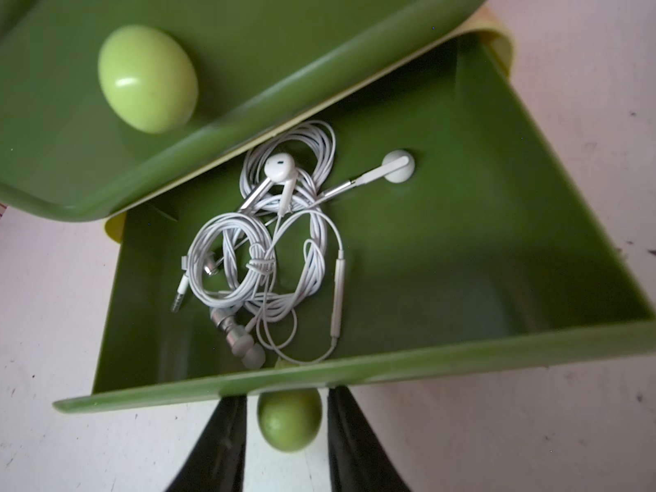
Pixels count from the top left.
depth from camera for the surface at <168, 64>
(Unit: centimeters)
It's about 6.4cm away.
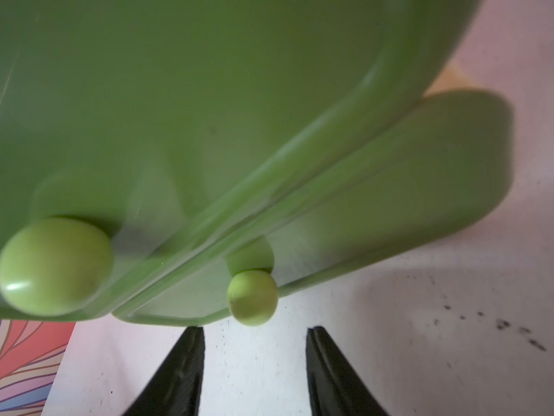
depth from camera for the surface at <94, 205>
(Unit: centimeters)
It's about 5.9cm away.
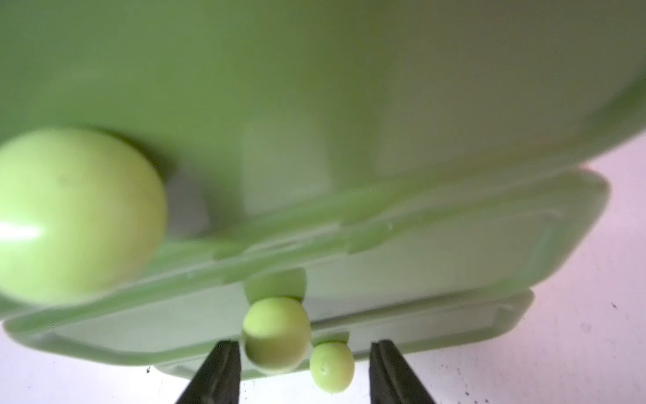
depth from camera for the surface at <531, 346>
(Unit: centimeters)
It's about 17.8cm away.
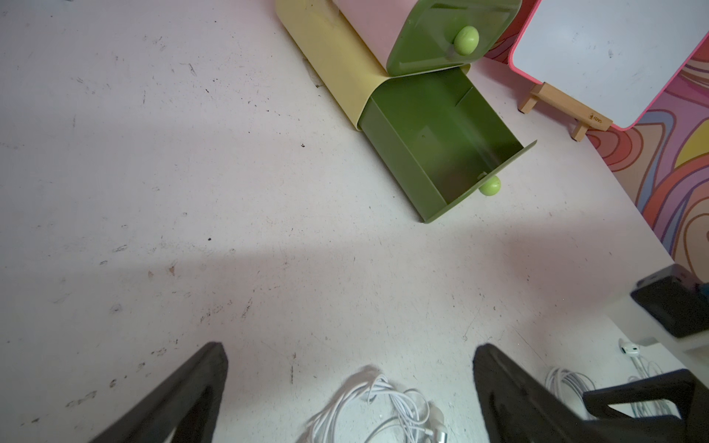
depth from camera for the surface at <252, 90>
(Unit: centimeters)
It's about 27.3cm away.
